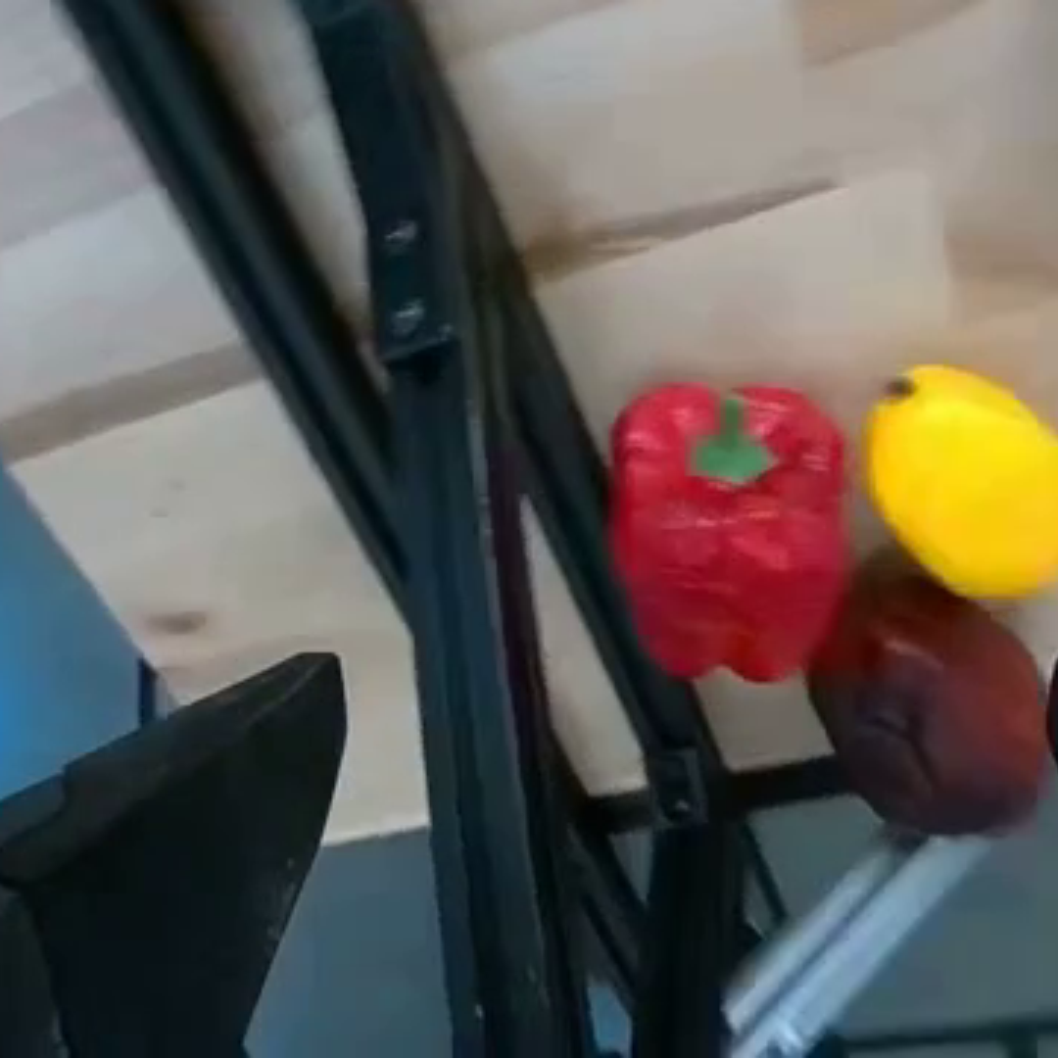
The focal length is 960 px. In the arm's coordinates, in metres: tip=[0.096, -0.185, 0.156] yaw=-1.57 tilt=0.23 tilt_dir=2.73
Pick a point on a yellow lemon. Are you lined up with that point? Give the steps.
Yellow lemon: pixel (983, 489)
Spot straight below the gripper: (719, 271)
Offset right in the picture ≈ 0.068 m
Offset up in the picture ≈ -0.041 m
Picture right, in the arm's axes = (cos(yaw), sin(yaw)) = (cos(-1.57), sin(-1.57)) = (0.001, -1.000)
Picture up, in the arm's axes = (-sin(yaw), cos(yaw)) = (1.000, 0.001)
Move = offset right × picture right + offset up × picture up = 0.068 × (0.001, -1.000) + (-0.041) × (1.000, 0.001) = (-0.041, -0.068) m
Goal = tip + move = (0.096, -0.185) + (-0.041, -0.068) = (0.055, -0.253) m
Length of the move = √((-0.041)² + (-0.068)²) = 0.079 m
Lined up (within 0.02 m)? 0.079 ≥ 0.02, so no
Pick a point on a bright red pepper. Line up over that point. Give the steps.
Bright red pepper: pixel (727, 533)
Spot straight below the gripper: (719, 271)
Offset right in the picture ≈ 0.005 m
Offset up in the picture ≈ -0.054 m
Picture right, in the arm's axes = (cos(yaw), sin(yaw)) = (cos(-1.57), sin(-1.57)) = (0.001, -1.000)
Picture up, in the arm's axes = (-sin(yaw), cos(yaw)) = (1.000, 0.001)
Move = offset right × picture right + offset up × picture up = 0.005 × (0.001, -1.000) + (-0.054) × (1.000, 0.001) = (-0.054, -0.005) m
Goal = tip + move = (0.096, -0.185) + (-0.054, -0.005) = (0.042, -0.190) m
Length of the move = √((-0.054)² + (-0.005)²) = 0.054 m
Lined up before the move (within 0.02 m)? 0.054 ≥ 0.02, so no
